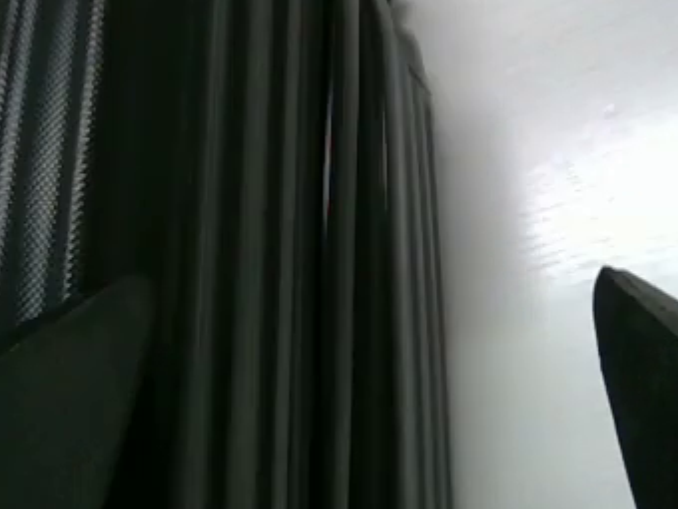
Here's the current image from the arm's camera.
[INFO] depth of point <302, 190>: 19.7cm
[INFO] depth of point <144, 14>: 16.6cm
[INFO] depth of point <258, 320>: 17.4cm
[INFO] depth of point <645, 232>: 31.5cm
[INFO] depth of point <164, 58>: 16.5cm
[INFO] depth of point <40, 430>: 11.2cm
